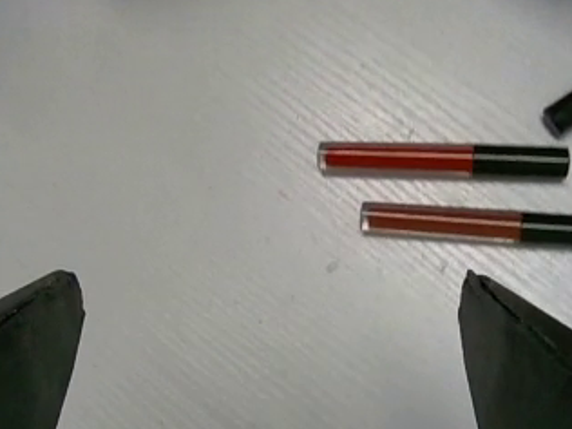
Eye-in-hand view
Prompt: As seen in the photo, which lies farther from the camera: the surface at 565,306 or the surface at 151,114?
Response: surface at 151,114

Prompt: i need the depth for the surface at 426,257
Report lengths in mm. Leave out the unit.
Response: 301

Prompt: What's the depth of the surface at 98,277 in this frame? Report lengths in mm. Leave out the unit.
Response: 331

